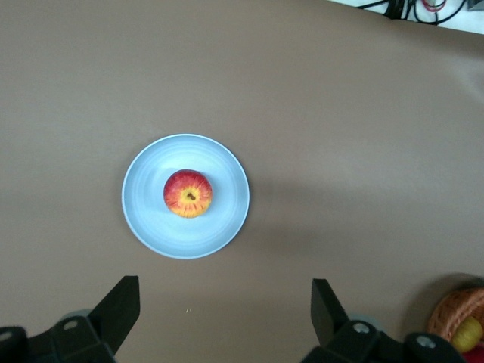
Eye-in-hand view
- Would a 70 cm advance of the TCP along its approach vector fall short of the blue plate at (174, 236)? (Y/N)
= N.
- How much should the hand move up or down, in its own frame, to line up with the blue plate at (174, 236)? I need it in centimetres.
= 5.0 down
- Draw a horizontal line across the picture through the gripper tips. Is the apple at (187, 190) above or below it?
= Above.
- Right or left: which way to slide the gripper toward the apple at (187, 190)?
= left
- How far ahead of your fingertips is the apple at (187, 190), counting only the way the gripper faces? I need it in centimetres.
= 25.9
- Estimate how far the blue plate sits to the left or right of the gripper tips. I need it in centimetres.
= 10.5 to the left
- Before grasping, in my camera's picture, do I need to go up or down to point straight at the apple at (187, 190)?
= up
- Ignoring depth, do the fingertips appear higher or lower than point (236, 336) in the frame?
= Higher.
